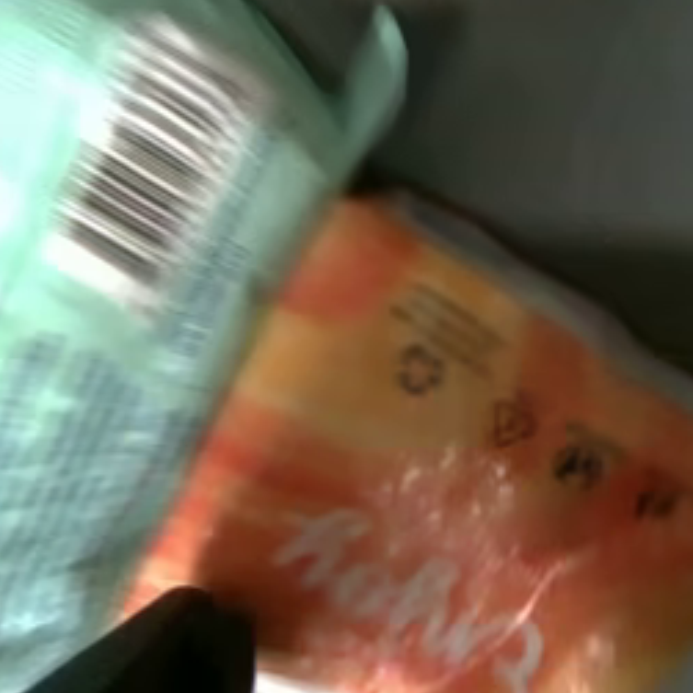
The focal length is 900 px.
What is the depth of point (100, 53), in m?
0.093
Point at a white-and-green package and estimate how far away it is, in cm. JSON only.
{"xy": [31, 158], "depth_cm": 9.5}
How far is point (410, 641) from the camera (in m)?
0.093
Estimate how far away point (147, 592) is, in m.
0.099
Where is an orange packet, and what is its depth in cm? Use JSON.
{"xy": [481, 517], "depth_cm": 9.1}
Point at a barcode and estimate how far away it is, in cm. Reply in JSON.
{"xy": [150, 186], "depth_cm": 9.5}
